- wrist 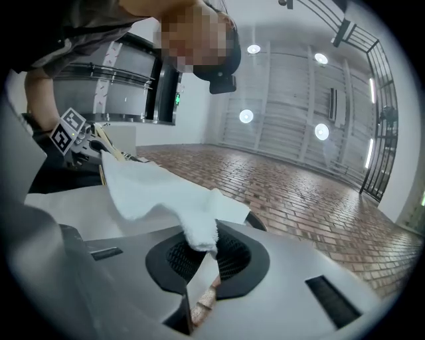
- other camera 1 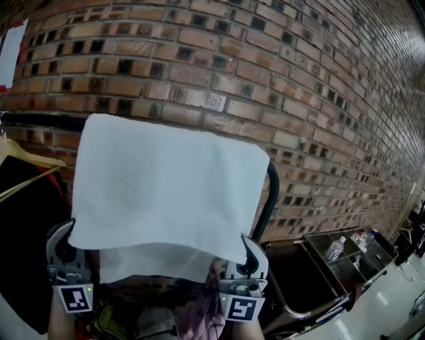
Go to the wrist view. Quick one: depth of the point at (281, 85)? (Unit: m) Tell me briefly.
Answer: Approximately 2.86 meters.
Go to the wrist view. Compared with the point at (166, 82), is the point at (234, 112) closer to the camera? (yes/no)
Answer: No
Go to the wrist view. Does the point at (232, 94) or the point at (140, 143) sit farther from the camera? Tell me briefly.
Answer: Probably the point at (232, 94).
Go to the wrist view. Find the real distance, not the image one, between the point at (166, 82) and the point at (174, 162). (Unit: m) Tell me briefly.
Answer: About 2.33 meters, straight-line.
